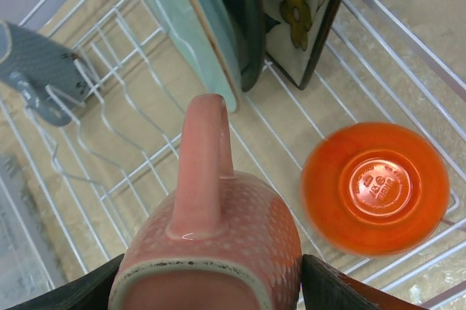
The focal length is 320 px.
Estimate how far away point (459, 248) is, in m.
0.26
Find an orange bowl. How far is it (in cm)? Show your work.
Location: (373, 178)
Edge pixels: (370, 123), (379, 255)
Span in pixels = √((379 - 370)² + (255 - 123)²) = 132 px
True span ≈ 9.5 cm
Distance = focal length × true span / span in pixels = 320 × 9.5 / 132 = 23.0 cm
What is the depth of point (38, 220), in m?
0.40
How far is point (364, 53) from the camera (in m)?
0.30
